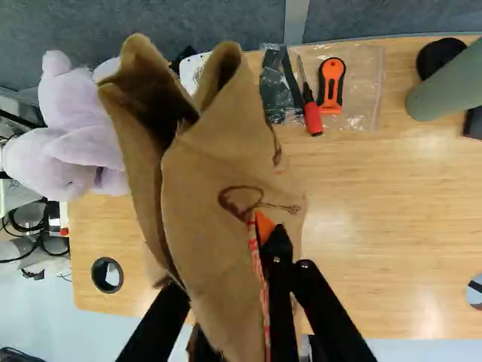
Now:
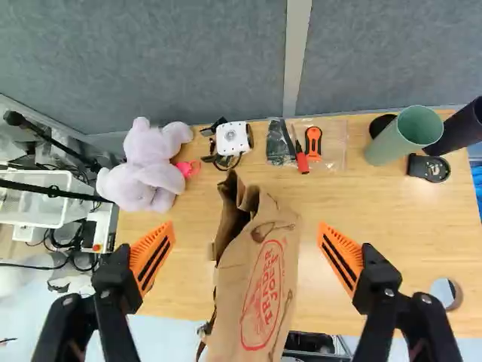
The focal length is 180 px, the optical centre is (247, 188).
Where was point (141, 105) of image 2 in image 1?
[61, 34]
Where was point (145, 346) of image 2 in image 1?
hidden
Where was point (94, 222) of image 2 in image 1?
[56, 203]
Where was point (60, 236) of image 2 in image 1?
[24, 219]
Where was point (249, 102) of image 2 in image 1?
[230, 15]
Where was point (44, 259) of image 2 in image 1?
[7, 247]
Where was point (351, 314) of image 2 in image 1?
[366, 317]
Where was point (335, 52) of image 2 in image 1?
out of view
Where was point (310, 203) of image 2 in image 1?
[322, 178]
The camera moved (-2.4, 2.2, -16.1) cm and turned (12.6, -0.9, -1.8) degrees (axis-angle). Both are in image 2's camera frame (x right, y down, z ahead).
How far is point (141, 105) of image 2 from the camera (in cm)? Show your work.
Match in image 1: (61, 34)
Lens distortion: too large to triangulate
Depth by eye ≈ 57.1 cm
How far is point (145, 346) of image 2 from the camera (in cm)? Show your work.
Match in image 1: hidden, so can't triangulate
Depth by eye ≈ 118.2 cm
